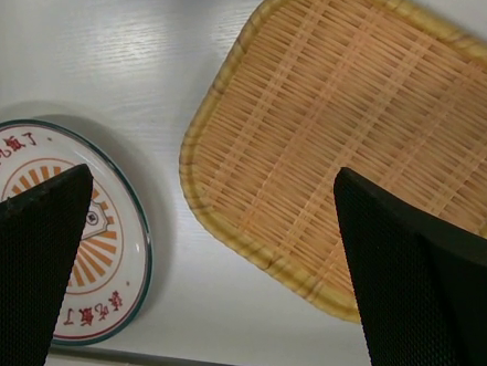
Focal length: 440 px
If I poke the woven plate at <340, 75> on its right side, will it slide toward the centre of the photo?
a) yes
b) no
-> a
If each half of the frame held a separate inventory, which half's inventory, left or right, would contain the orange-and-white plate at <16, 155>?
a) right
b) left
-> b
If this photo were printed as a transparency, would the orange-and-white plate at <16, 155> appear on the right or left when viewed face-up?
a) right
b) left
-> b
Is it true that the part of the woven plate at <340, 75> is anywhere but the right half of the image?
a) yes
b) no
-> b
